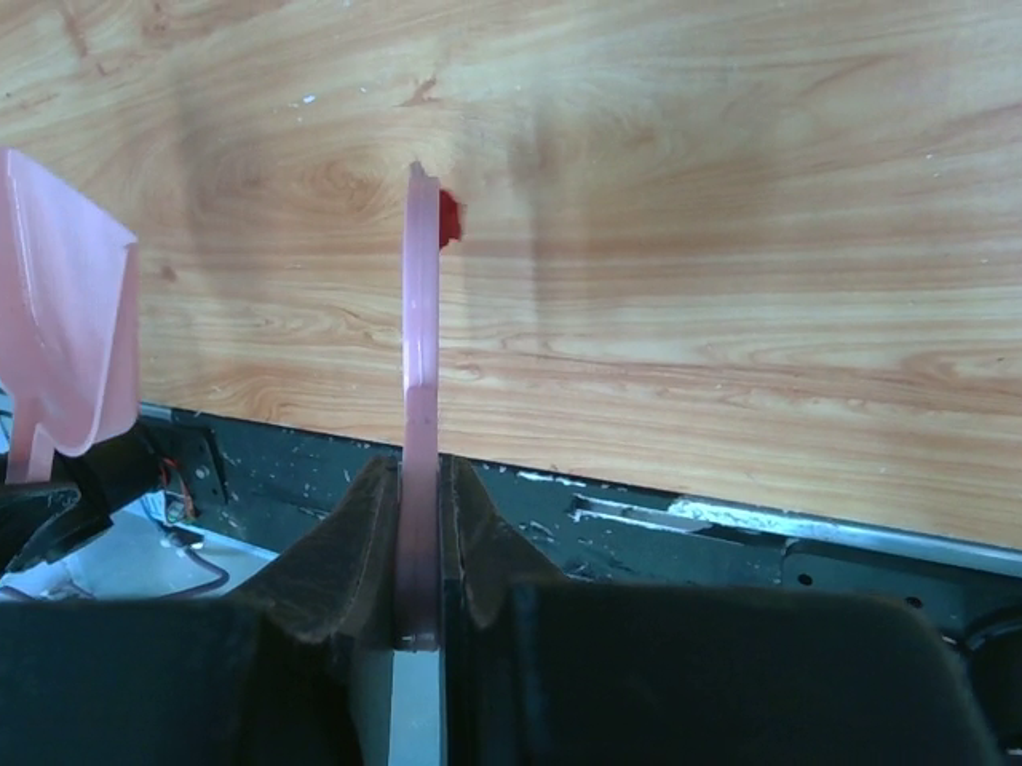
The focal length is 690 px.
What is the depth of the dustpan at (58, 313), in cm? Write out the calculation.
Actual size ≈ 13.9 cm
Edges: (57, 178), (61, 454)
Size in the image = √((61 − 57)² + (454 − 178)²) = 276 px
Distance = focal length × actual size / size in the image = 690 × 13.9 / 276 = 34.8 cm
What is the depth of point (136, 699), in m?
0.030
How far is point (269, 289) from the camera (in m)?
0.450
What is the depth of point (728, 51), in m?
0.254
